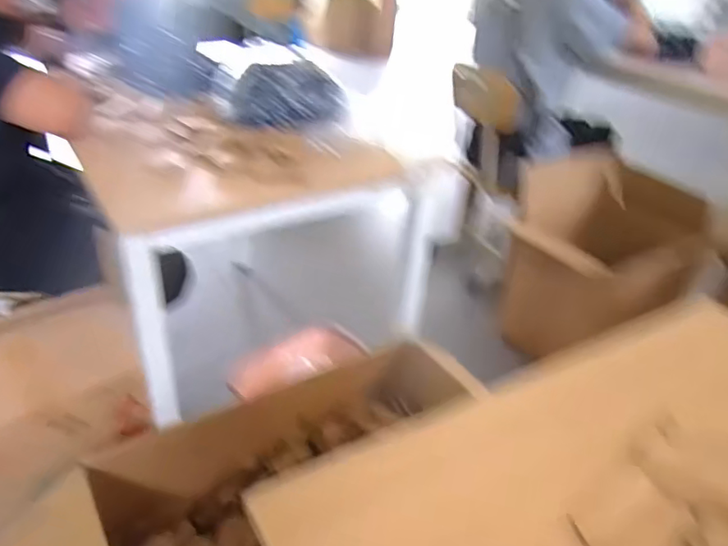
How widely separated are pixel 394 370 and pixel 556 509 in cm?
80.8

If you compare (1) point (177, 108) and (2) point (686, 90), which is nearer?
(1) point (177, 108)

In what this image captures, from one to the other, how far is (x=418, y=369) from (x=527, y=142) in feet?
2.94

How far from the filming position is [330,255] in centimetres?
221.1

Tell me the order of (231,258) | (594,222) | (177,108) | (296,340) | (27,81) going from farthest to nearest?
1. (231,258)
2. (594,222)
3. (296,340)
4. (177,108)
5. (27,81)

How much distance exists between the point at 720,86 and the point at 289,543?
75.04 inches

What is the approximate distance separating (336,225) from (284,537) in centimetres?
185.7

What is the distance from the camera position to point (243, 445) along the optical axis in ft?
3.79

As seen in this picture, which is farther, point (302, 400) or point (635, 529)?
point (302, 400)

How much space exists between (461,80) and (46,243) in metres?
1.33

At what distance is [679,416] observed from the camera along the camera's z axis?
1.800ft

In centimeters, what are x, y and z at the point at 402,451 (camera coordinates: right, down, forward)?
(3.1, 14.7, 46.4)

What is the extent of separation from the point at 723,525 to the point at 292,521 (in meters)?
0.31

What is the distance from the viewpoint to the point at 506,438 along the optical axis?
0.49m

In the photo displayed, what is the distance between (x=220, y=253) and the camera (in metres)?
2.00

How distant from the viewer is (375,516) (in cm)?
42.2

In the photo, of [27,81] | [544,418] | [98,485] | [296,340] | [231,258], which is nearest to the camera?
[544,418]

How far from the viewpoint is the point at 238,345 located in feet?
6.81

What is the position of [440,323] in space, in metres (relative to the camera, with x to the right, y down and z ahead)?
(0.271, 0.180, 2.039)

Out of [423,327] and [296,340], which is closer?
[296,340]

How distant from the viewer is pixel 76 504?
31.32 inches

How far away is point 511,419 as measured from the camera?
518 millimetres

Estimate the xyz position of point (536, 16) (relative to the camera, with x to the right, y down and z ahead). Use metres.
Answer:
(0.547, -0.813, 1.871)
